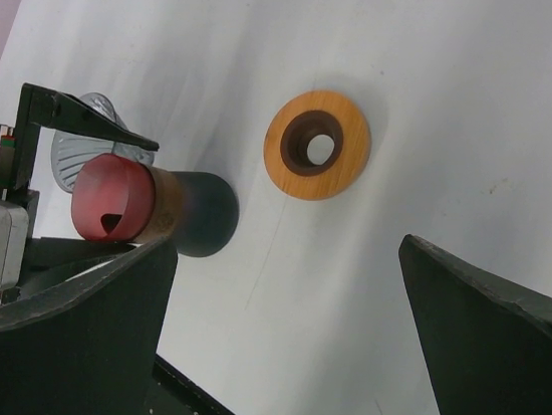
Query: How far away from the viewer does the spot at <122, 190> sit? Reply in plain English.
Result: Depth: 31.1 centimetres.
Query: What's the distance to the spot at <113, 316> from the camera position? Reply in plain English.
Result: 10.1 centimetres or so.
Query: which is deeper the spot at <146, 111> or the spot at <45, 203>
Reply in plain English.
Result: It would be the spot at <45, 203>.
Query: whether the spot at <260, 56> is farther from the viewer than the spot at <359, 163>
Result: Yes.
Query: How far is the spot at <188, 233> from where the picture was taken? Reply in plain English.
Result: 36.0 centimetres from the camera.
